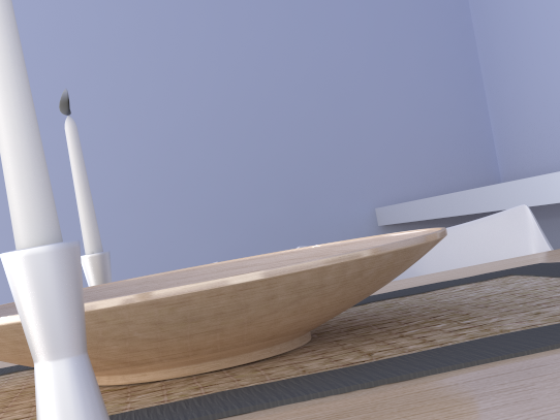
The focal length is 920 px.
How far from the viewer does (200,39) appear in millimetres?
3112

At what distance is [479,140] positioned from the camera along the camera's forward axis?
3254 mm

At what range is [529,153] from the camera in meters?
3.01

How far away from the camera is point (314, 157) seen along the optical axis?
10.4 ft

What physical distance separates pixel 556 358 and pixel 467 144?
2.73m

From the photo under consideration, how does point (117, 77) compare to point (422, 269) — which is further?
point (117, 77)

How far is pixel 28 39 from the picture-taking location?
3019mm

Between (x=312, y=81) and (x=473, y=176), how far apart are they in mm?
655

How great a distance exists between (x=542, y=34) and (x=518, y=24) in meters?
0.16

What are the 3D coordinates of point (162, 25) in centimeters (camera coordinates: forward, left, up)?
(309, 40, 62)

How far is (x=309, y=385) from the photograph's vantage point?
611 millimetres

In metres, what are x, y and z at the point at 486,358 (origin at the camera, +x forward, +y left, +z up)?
(0.60, -0.13, -0.10)

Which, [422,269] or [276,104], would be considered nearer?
[422,269]

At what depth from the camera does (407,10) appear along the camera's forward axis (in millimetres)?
3237

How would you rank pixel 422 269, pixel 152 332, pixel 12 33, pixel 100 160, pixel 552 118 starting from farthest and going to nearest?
pixel 100 160 > pixel 552 118 > pixel 422 269 > pixel 152 332 > pixel 12 33

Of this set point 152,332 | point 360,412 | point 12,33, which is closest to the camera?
point 12,33

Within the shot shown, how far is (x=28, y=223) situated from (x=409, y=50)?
2885mm

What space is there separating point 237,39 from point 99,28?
46cm

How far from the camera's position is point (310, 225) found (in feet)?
10.3

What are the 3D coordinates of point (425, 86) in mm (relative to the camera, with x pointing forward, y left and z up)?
(3233, -500, 427)

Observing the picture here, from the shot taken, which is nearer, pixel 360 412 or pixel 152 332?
pixel 360 412

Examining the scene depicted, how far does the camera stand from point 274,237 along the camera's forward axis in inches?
123

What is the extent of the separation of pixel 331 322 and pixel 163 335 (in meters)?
0.34
